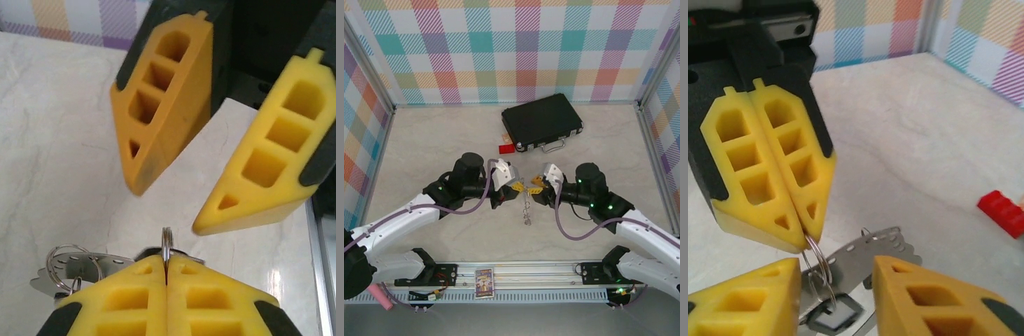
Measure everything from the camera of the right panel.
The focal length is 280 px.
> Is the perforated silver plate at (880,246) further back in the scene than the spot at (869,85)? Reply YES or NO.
NO
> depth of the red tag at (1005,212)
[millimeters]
379 mm
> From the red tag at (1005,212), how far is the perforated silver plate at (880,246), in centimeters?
31.3 cm
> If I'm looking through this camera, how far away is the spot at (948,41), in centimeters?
78.0 cm
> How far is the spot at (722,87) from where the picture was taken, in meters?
0.092 m
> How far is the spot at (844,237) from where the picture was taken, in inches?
14.0 in
